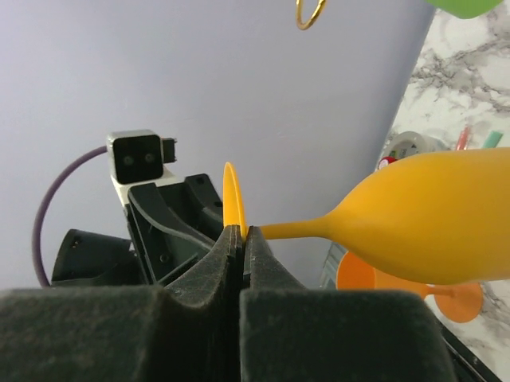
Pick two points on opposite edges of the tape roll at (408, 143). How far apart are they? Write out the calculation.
Actual span ≈ 8.3 cm
Opposite edges: (385, 149), (435, 138)
Span in pixels = √((435 - 385)² + (149 - 138)²) = 51 px
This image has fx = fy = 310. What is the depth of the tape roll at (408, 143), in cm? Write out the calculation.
Distance = focal length · actual span / span in pixels = 310 · 8.3 / 51 = 50.5 cm
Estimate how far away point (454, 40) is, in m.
0.513
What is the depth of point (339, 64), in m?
0.615
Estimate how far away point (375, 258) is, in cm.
16.6
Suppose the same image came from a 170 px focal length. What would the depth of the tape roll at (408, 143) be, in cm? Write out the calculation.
Distance = focal length · actual span / span in pixels = 170 · 8.3 / 51 = 27.7 cm
